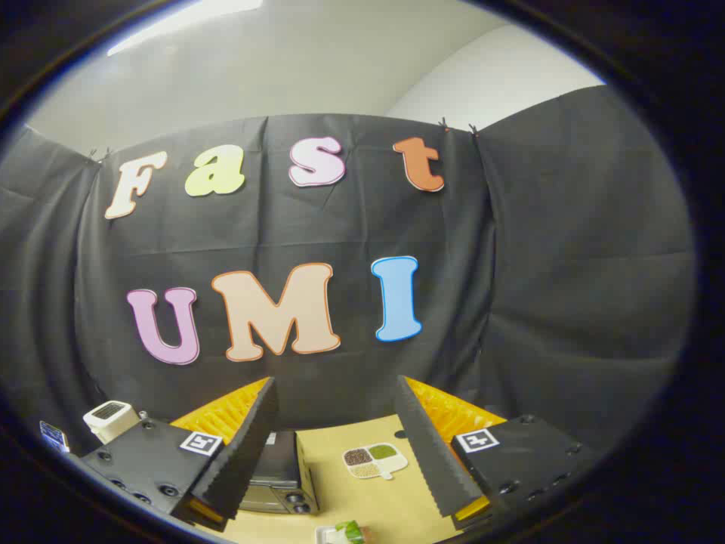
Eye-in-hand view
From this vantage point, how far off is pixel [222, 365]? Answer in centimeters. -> 64.7 cm
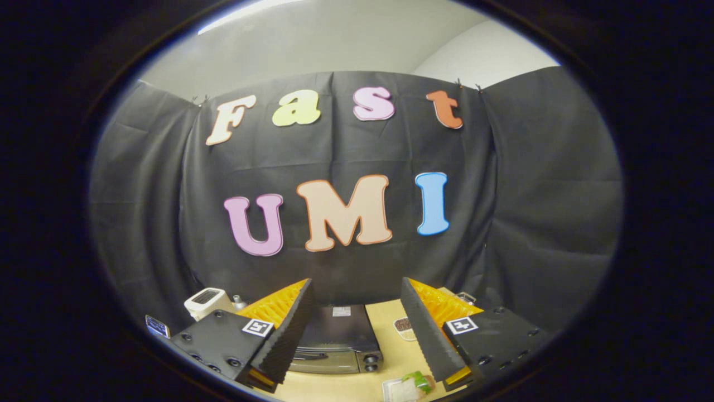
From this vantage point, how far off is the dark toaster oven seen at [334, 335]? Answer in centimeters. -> 32.8 cm
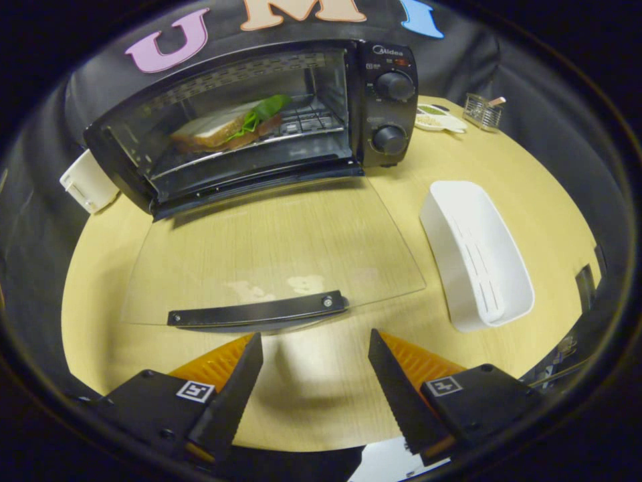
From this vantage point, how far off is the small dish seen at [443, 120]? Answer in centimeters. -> 37.2 cm
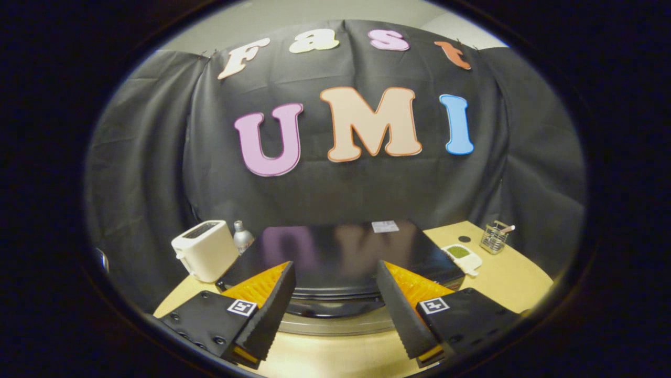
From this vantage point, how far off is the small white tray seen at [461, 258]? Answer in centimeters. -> 40.2 cm
